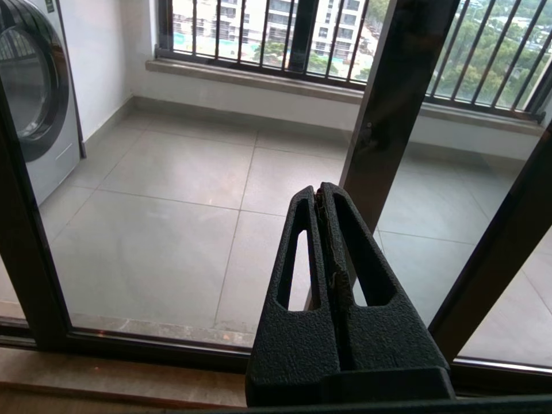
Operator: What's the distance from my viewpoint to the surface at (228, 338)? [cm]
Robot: about 98.0 cm
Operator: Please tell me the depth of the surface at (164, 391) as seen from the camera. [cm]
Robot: about 90.3 cm
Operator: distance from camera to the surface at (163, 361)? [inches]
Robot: about 38.0 in
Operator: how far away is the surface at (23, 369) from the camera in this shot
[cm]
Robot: about 89.3 cm
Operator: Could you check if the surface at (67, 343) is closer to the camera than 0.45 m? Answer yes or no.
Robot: no
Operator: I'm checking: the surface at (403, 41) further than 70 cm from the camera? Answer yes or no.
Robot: no
